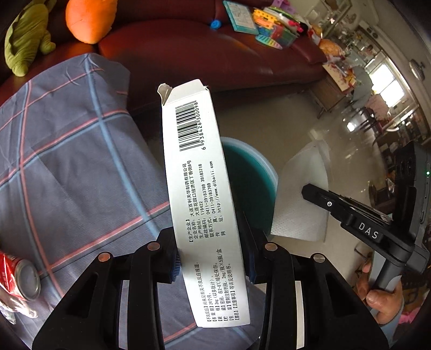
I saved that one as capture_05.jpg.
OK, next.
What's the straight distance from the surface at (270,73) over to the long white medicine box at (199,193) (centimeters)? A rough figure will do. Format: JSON {"answer_cm": 82}
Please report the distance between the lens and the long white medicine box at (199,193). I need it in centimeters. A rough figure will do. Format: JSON {"answer_cm": 9}
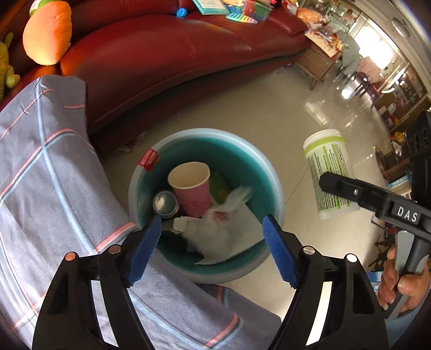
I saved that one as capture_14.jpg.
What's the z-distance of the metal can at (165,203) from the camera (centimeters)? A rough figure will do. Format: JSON {"answer_cm": 30}
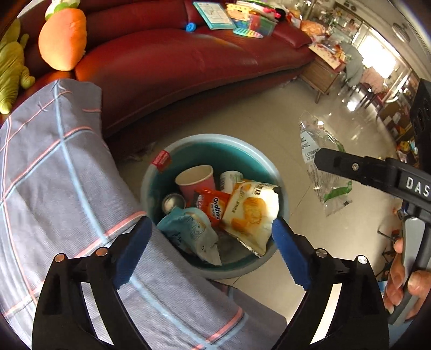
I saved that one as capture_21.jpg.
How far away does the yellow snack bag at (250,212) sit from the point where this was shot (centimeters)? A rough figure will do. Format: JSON {"answer_cm": 24}
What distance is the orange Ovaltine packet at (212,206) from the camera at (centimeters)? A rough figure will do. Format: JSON {"answer_cm": 26}
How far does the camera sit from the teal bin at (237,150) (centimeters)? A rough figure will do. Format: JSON {"answer_cm": 30}
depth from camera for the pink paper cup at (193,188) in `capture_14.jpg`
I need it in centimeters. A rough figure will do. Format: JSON {"answer_cm": 25}
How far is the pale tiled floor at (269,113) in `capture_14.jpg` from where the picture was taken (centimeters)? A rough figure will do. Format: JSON {"answer_cm": 96}
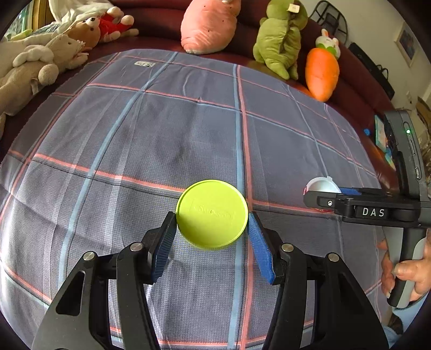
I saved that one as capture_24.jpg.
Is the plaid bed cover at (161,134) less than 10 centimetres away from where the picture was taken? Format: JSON {"answer": false}
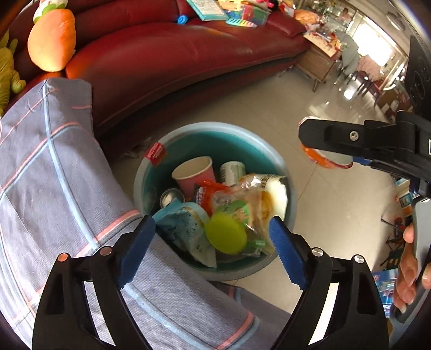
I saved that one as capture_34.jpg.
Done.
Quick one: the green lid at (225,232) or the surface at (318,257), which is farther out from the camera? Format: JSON {"answer": "green lid at (225,232)"}
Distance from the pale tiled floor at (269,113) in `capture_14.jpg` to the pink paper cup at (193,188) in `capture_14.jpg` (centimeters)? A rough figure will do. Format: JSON {"answer_cm": 91}
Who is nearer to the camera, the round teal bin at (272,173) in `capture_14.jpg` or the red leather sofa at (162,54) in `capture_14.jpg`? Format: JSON {"answer": "round teal bin"}
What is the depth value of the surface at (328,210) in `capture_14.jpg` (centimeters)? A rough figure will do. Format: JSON {"answer_cm": 13}
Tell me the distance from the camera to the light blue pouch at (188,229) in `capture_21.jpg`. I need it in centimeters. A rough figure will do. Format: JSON {"answer_cm": 22}
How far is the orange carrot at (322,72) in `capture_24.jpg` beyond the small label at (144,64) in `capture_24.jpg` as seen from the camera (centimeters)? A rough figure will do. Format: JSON {"answer_cm": 33}
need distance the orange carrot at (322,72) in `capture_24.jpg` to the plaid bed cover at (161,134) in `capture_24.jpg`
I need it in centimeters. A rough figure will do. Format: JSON {"answer_cm": 93}
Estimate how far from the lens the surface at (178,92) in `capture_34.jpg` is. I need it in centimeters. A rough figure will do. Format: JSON {"answer_cm": 50}
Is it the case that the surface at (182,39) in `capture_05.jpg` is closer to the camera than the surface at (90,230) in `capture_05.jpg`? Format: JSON {"answer": false}
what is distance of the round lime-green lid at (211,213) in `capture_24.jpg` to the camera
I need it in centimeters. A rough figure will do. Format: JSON {"answer_cm": 12}
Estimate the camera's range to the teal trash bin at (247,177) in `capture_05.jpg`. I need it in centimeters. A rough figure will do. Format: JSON {"answer_cm": 40}
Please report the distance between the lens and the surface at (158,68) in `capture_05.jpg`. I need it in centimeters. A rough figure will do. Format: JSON {"answer_cm": 38}
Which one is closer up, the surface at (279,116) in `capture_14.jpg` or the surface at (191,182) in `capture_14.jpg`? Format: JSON {"answer": "surface at (191,182) in `capture_14.jpg`"}
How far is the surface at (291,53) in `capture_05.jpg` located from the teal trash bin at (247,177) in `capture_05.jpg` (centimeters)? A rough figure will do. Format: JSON {"answer_cm": 109}
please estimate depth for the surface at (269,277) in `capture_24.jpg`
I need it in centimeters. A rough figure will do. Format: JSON {"answer_cm": 6}
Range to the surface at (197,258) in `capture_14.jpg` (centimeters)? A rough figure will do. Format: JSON {"answer_cm": 27}
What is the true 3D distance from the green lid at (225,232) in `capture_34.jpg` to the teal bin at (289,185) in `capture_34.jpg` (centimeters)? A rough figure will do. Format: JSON {"answer_cm": 12}
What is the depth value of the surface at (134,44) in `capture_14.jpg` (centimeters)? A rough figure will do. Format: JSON {"answer_cm": 33}
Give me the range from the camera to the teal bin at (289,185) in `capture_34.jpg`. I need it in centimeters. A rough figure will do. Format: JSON {"answer_cm": 23}
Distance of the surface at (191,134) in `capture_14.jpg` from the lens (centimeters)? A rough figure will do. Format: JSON {"answer_cm": 26}
